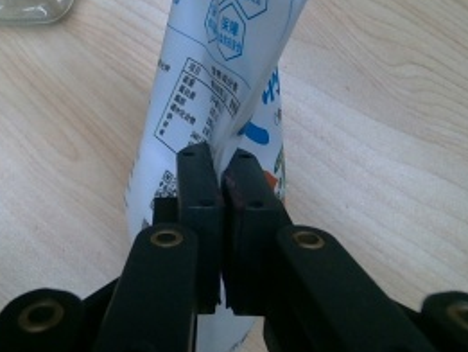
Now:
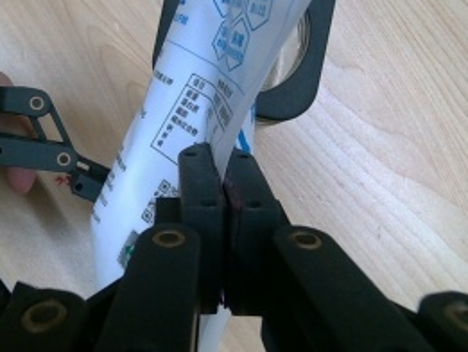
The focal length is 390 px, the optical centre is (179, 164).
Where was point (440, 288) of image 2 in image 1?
[338, 149]
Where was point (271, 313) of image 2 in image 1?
on the gripper
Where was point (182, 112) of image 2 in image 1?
moved
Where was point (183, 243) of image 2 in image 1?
on the gripper
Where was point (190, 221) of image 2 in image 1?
on the gripper
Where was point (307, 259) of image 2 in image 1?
on the gripper
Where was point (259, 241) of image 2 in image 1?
on the gripper
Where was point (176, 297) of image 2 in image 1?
on the gripper
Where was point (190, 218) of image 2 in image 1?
on the gripper
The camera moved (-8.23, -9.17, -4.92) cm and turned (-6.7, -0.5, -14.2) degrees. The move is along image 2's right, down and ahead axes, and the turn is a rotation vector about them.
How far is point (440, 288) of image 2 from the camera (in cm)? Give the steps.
In image 1: (338, 149)
Lens distortion: small
Corrected for the turn = (338, 149) rotated by (6.7, 0.5, 14.2) degrees = (347, 144)
Disparity in y = 144 - 288 = -144 px
Pixels from centre = 144 - 164 = -20 px
Depth = (focal length * move down - pixels from centre * move ahead) / disparity = (390 * (-9.17) - (-20) * (-4.92)) / (-144) = (-3576.3 - 98.4) / (-144) = -3674.7 / (-144) = 25.5 cm
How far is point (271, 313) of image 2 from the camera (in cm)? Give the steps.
In image 1: it moves with the camera, so can't triangulate
Estimated depth ~ 7.8 cm
